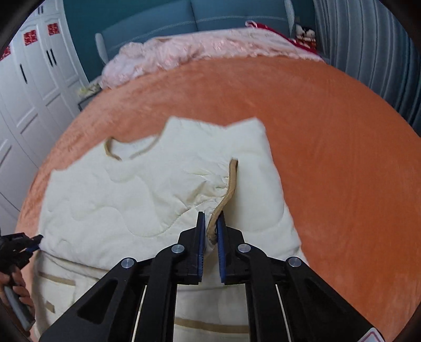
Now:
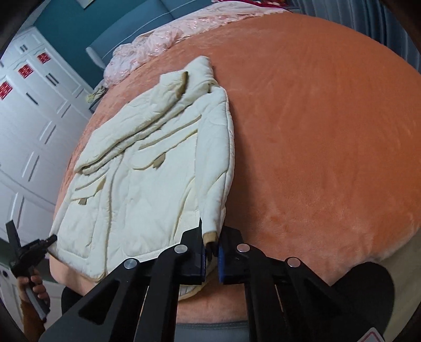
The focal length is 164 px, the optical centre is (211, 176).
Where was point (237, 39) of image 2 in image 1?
[285, 92]
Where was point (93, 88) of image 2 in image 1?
[88, 81]
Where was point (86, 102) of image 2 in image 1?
[77, 96]
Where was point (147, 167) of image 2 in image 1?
out of view
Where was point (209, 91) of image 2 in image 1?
hidden
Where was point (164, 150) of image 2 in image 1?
out of view
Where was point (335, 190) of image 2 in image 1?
out of view
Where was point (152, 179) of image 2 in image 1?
out of view
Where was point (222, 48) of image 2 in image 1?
[267, 100]
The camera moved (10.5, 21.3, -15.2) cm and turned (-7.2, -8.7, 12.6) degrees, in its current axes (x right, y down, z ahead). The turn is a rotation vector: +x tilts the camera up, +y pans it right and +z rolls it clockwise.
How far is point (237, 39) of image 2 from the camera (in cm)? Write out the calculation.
Match in image 1: (285, 92)
Lens distortion: too large to triangulate
Depth ≈ 48.6 cm
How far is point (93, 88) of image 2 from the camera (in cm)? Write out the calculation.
Match in image 1: (88, 81)
Lens distortion: too large to triangulate
Depth ≈ 153.3 cm
